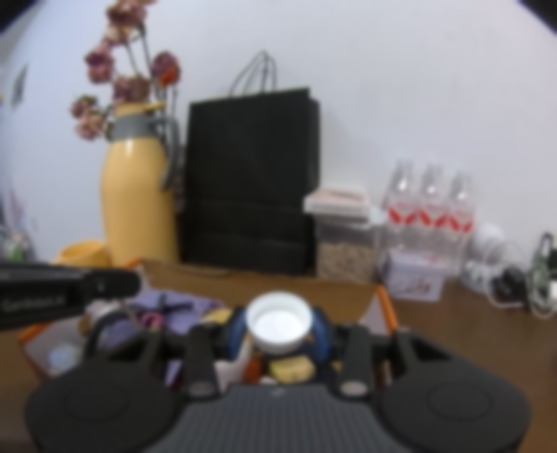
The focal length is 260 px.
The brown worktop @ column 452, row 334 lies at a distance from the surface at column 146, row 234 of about 49 cm.
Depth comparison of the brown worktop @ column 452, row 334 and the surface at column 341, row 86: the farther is the surface at column 341, row 86.
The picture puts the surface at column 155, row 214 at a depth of 39 cm.
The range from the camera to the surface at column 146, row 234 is 39 cm.
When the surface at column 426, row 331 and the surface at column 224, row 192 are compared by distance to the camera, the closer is the surface at column 426, row 331.
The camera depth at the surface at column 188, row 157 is 47 cm.
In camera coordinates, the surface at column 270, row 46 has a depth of 43 cm.
